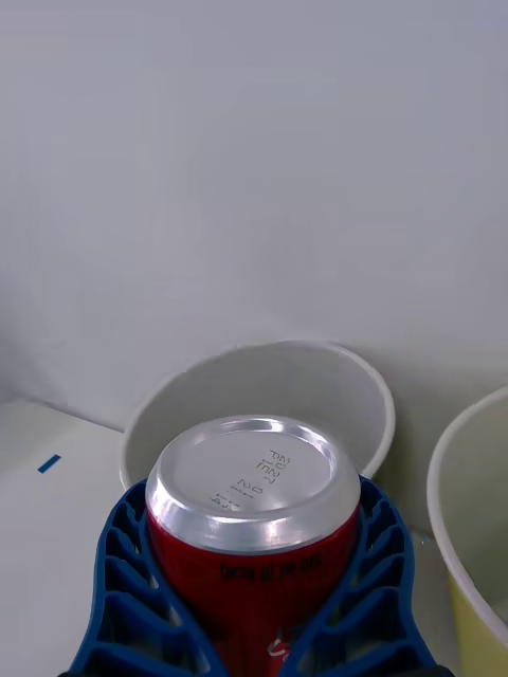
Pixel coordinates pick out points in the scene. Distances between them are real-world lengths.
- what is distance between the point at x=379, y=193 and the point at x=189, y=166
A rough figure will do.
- 17 centimetres
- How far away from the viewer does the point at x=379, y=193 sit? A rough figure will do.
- 28 centimetres
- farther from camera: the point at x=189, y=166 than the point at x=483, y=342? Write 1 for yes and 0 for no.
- 1
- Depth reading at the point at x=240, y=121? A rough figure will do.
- 31 centimetres
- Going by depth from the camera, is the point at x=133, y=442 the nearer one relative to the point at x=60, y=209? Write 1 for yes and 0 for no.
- 1
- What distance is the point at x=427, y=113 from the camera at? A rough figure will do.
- 24 centimetres
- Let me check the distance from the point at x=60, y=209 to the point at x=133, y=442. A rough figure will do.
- 31 centimetres
